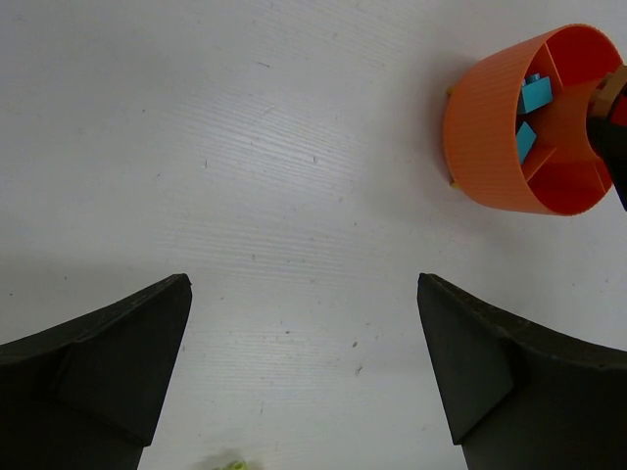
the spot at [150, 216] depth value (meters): 0.27
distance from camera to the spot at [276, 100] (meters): 0.30
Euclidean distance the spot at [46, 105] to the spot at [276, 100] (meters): 0.15
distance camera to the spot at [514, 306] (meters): 0.45
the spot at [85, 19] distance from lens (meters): 0.24
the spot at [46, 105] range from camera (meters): 0.24
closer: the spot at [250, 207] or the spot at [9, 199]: spot at [9, 199]
